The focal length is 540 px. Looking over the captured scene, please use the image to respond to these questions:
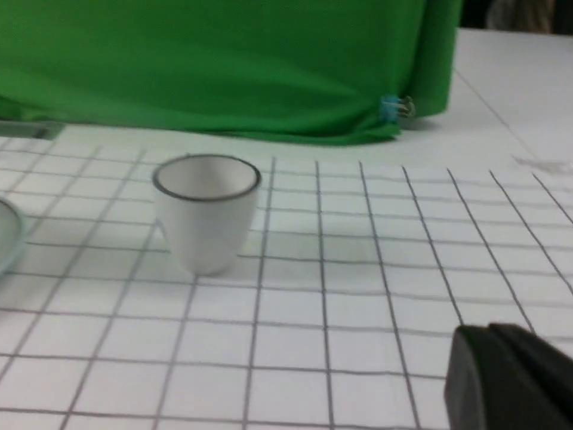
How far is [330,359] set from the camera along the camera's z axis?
0.345 meters

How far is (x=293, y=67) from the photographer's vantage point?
62.6cm

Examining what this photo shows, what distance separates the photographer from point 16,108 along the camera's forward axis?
25.00 inches

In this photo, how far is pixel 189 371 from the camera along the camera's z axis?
328 mm

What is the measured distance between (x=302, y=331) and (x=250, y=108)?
0.350m

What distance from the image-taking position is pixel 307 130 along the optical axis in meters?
0.653

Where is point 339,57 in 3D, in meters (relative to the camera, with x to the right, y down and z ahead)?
(0.060, -0.180, 0.621)

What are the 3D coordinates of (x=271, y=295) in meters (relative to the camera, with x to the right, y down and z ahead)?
(-0.011, 0.060, 0.397)

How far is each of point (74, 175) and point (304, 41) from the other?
0.287 metres

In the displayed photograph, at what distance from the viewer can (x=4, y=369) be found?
320 millimetres

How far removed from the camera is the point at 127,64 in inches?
24.41

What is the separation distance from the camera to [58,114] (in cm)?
63.9

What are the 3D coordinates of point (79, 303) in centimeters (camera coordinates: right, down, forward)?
(-14.2, 6.1, 37.4)

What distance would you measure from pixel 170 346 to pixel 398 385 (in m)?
0.145

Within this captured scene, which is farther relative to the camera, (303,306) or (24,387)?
(303,306)

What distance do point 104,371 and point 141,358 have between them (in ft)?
0.074

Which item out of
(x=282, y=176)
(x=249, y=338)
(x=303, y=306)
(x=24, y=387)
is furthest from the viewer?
(x=282, y=176)

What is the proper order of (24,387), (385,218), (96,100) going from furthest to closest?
(96,100) > (385,218) > (24,387)

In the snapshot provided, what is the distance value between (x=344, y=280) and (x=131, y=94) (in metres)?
0.368

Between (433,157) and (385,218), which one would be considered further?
(433,157)

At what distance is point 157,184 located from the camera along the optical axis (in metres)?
0.370

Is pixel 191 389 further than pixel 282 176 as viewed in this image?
No

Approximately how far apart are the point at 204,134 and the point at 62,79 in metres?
0.170
